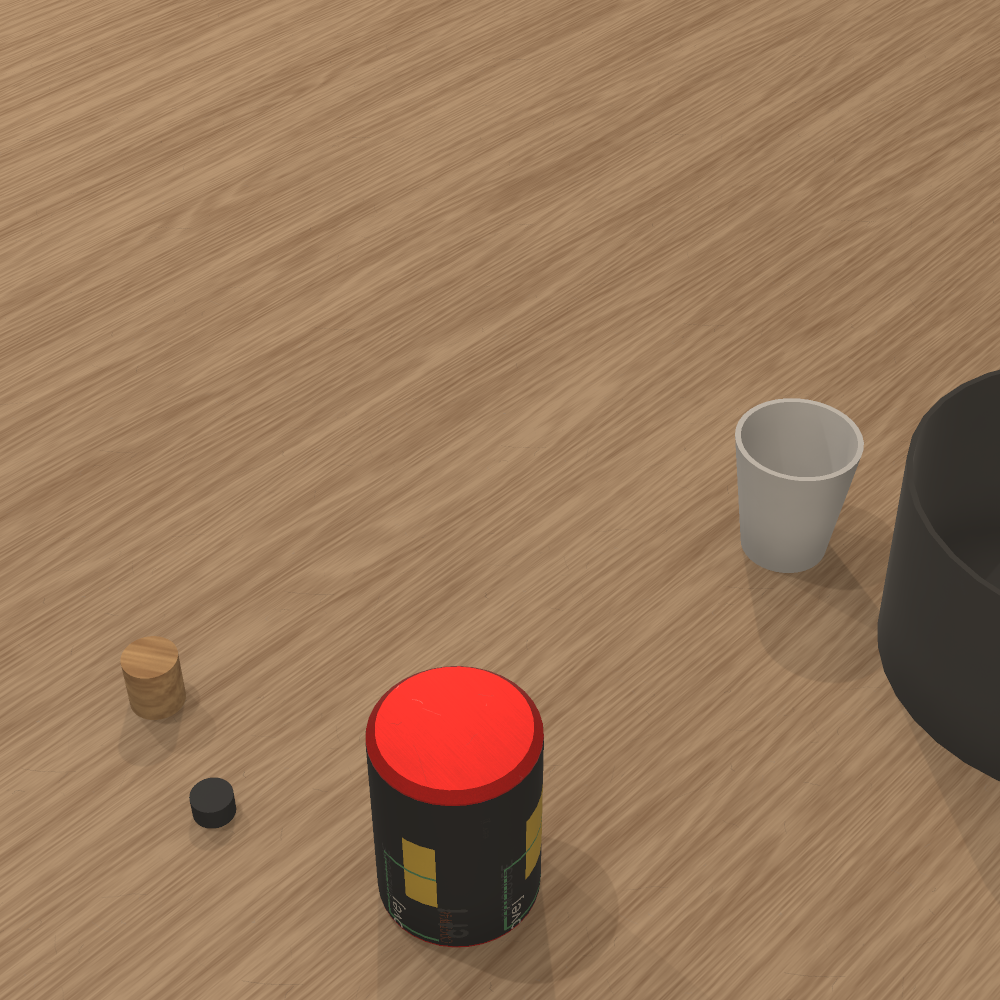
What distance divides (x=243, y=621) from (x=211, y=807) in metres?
0.132

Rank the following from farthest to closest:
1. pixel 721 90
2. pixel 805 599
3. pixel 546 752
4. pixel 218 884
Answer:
pixel 721 90
pixel 805 599
pixel 546 752
pixel 218 884

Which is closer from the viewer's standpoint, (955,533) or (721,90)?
(955,533)

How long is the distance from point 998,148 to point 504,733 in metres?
0.748

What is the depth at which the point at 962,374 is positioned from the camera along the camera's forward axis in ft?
3.441

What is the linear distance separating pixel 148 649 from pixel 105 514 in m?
0.144

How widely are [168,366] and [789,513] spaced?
16.04 inches

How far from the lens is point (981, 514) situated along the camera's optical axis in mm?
932

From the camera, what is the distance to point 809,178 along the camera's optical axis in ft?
3.989

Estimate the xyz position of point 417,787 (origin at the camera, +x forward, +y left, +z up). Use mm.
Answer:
(678, 33, -115)

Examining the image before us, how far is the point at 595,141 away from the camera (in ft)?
4.115

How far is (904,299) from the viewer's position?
3.632 ft

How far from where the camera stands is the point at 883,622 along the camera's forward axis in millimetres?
866

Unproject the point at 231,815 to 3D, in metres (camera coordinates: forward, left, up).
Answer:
(0.798, 0.126, -0.149)

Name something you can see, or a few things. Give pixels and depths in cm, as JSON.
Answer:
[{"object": "can", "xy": [456, 804], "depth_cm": 67.6}, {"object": "cylinder", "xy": [153, 677], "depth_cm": 82.5}]

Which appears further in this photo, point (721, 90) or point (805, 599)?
point (721, 90)

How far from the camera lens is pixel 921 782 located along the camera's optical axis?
2.677 ft

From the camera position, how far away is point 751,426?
906mm
